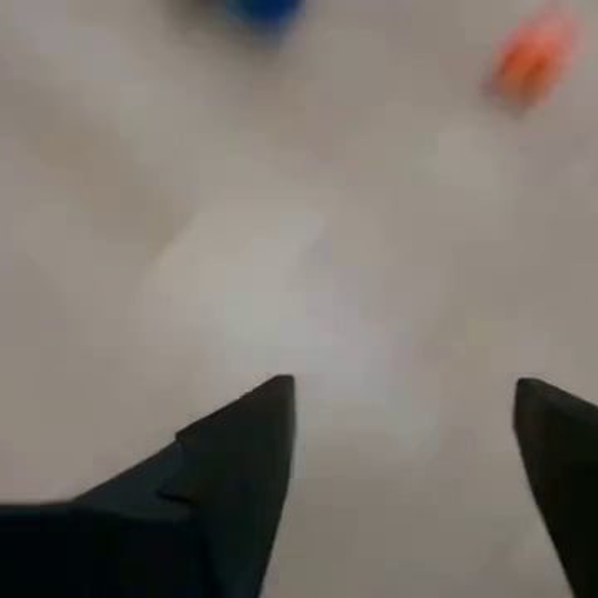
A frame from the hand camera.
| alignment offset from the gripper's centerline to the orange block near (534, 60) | right 87 millimeters, up 78 millimeters |
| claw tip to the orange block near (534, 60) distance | 268 millimeters |
